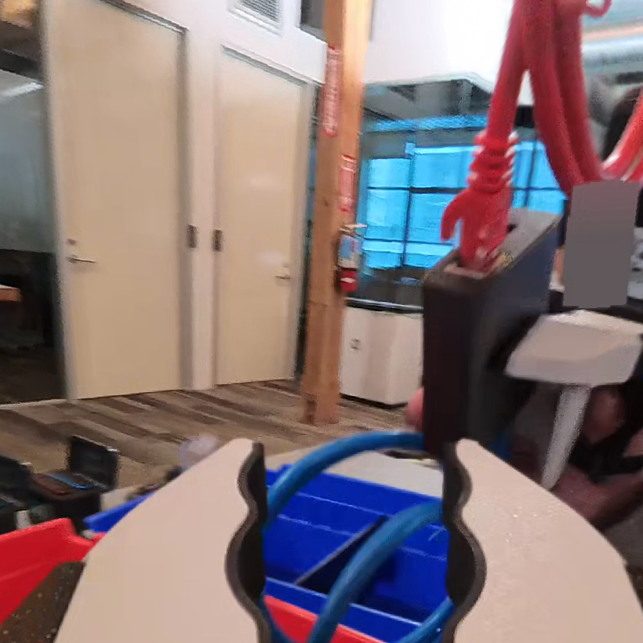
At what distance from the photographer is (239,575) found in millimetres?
86

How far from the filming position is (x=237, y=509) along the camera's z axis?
0.326ft

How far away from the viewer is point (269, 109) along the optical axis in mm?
5554

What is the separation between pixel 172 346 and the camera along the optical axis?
4.984m

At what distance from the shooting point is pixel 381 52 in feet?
18.087

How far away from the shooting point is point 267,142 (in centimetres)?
556.2
